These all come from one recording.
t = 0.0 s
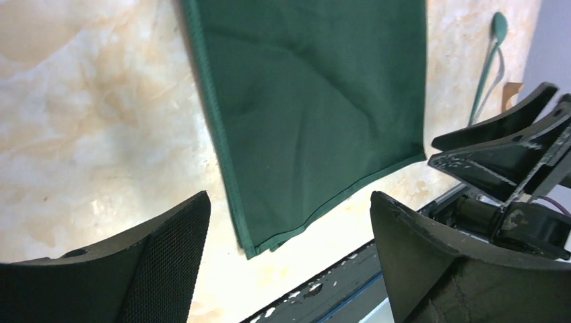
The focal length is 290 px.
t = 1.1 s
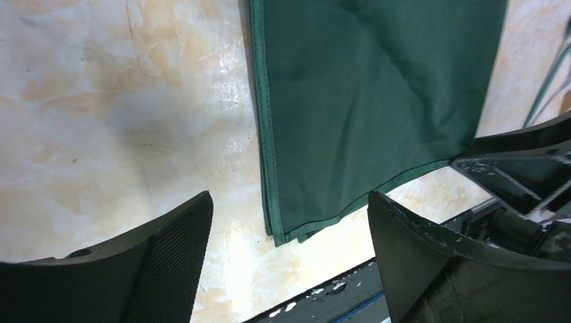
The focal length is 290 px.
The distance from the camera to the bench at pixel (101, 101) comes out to 5.1 inches.
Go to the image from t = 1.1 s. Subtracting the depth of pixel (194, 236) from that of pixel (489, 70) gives 7.7 inches.
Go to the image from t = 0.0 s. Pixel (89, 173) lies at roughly 6.3 inches from the camera.
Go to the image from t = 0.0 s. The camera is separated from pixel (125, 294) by 2.9 inches.
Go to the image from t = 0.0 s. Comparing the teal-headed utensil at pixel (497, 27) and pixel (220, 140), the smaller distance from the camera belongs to pixel (220, 140).
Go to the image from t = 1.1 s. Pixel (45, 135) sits 4.9 inches from the camera.
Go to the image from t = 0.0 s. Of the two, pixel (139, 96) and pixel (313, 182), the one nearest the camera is pixel (139, 96).
